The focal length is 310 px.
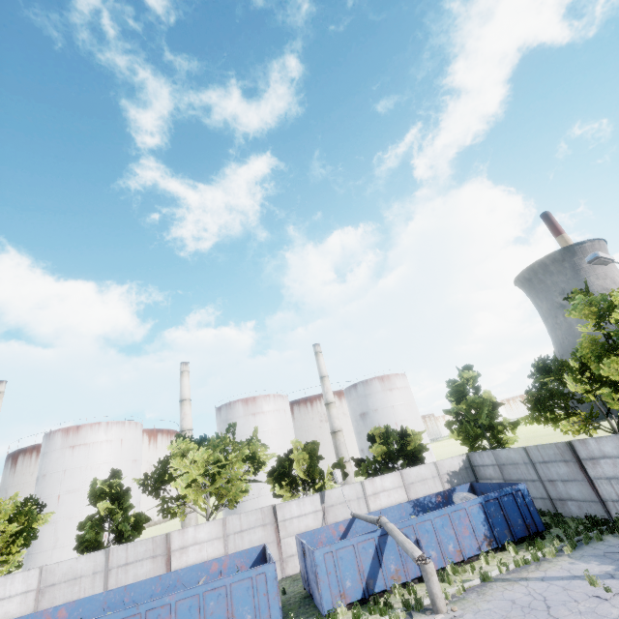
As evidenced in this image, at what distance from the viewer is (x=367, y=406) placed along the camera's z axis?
187ft

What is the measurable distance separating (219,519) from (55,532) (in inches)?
1428

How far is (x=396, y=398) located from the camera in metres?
56.4

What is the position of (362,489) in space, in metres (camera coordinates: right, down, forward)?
(3.59, 12.28, 21.06)

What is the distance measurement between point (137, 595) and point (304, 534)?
816 cm

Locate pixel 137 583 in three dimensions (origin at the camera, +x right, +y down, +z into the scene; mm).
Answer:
(-8117, 12964, 14633)

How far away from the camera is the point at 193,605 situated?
1159cm

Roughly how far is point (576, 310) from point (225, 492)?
25.0 metres

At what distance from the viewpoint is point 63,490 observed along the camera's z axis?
40.6m

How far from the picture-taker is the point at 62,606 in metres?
13.8

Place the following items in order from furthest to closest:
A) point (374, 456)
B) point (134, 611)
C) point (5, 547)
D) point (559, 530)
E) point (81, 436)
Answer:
point (81, 436), point (374, 456), point (5, 547), point (559, 530), point (134, 611)

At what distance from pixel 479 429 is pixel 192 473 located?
73.2 feet

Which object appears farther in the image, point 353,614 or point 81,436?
point 81,436

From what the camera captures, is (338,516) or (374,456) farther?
(374,456)

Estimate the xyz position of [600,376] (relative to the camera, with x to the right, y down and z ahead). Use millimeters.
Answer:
(13895, 3214, 14797)

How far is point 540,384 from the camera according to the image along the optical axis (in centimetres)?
2102

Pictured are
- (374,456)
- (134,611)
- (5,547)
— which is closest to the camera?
(134,611)

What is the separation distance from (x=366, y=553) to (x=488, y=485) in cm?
977

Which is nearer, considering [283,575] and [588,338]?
[588,338]

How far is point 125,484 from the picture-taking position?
44656 millimetres

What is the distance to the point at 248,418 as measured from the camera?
4969cm

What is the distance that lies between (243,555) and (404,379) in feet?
161

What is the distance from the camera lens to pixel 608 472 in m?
14.9
